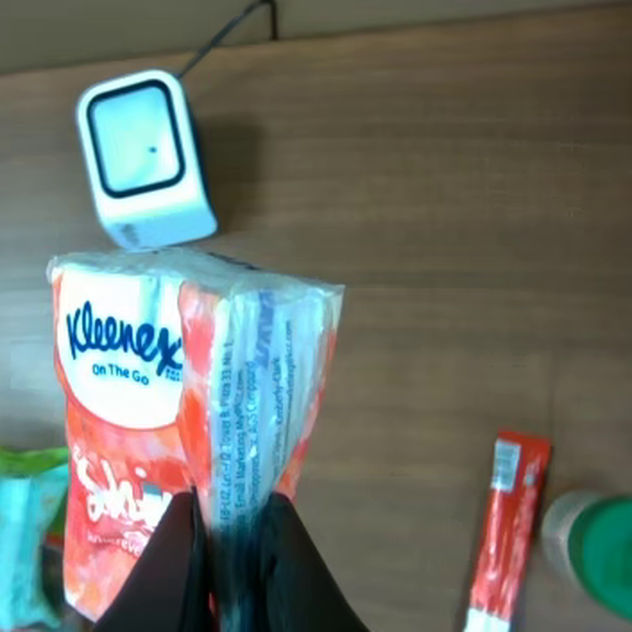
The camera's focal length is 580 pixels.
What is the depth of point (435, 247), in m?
0.458
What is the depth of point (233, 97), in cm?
52.8
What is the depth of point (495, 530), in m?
0.396
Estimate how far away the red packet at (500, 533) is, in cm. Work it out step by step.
Real size: about 2.9 cm
Edges: (484, 531), (528, 538)
Size in pixels = sqrt((528 - 484)^2 + (538 - 531)^2) = 45 px
Depth = focal length * real size / size in pixels = 580 * 2.9 / 45 = 37.4 cm
